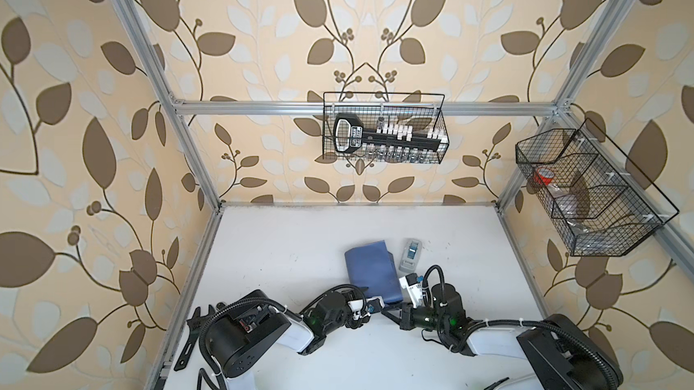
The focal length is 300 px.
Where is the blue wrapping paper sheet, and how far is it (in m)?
(372, 267), 0.953 m
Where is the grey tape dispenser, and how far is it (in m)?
(412, 253), 1.020 m
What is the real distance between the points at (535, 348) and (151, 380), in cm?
96.4
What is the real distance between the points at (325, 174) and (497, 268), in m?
0.702
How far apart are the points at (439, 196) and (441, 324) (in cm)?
65.3
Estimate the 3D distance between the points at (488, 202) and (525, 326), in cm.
83.5
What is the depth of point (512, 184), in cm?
116.1
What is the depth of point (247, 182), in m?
1.183
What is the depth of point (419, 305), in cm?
81.1
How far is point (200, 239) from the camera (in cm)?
117.8
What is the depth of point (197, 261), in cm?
111.9
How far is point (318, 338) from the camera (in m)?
0.699
